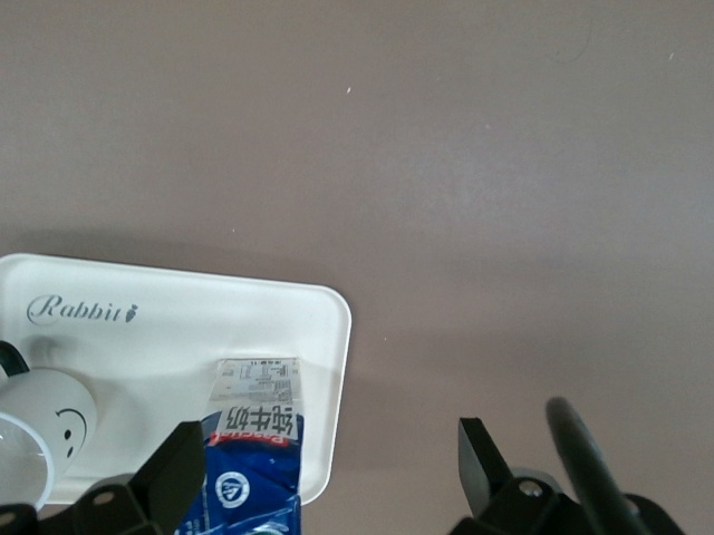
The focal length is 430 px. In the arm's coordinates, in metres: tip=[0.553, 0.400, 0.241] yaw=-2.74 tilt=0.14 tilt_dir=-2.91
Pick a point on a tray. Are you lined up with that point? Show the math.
Tray: pixel (224, 313)
Going straight down, the gripper lands at: (309, 298)
Offset right in the image ≈ -0.077 m
Offset up in the image ≈ -0.011 m
Image right, in the arm's axes = (cos(yaw), sin(yaw)) = (cos(-2.74), sin(-2.74)) = (-0.920, -0.391)
Image up, in the arm's axes = (-sin(yaw), cos(yaw)) = (0.391, -0.920)
Move = offset right × image right + offset up × image up = -0.077 × (-0.920, -0.391) + (-0.011) × (0.391, -0.920) = (0.067, 0.040) m
Target = tip + move = (0.553, 0.400) + (0.067, 0.040) = (0.620, 0.440) m
Distance to move = √(0.067² + 0.040²) = 0.078 m
Lined up (within 0.02 m)? 0.078 ≥ 0.02, so no
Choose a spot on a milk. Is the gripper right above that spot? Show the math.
Milk: pixel (254, 447)
Going straight down, the gripper lands at: (309, 298)
Offset right in the image ≈ -0.040 m
Offset up in the image ≈ -0.055 m
Image right, in the arm's axes = (cos(yaw), sin(yaw)) = (cos(-2.74), sin(-2.74)) = (-0.920, -0.391)
Image up, in the arm's axes = (-sin(yaw), cos(yaw)) = (0.391, -0.920)
Move = offset right × image right + offset up × image up = -0.040 × (-0.920, -0.391) + (-0.055) × (0.391, -0.920) = (0.015, 0.066) m
Target = tip + move = (0.553, 0.400) + (0.015, 0.066) = (0.568, 0.466) m
Distance to move = √(0.015² + 0.066²) = 0.068 m
Lined up (within 0.02 m)? 0.068 ≥ 0.02, so no
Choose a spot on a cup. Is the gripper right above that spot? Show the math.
Cup: pixel (39, 428)
Going straight down, the gripper lands at: (309, 298)
Offset right in the image ≈ -0.195 m
Offset up in the image ≈ -0.067 m
Image right, in the arm's axes = (cos(yaw), sin(yaw)) = (cos(-2.74), sin(-2.74)) = (-0.920, -0.391)
Image up, in the arm's axes = (-sin(yaw), cos(yaw)) = (0.391, -0.920)
Move = offset right × image right + offset up × image up = -0.195 × (-0.920, -0.391) + (-0.067) × (0.391, -0.920) = (0.153, 0.138) m
Target = tip + move = (0.553, 0.400) + (0.153, 0.138) = (0.706, 0.538) m
Distance to move = √(0.153² + 0.138²) = 0.206 m
Lined up (within 0.02 m)? 0.206 ≥ 0.02, so no
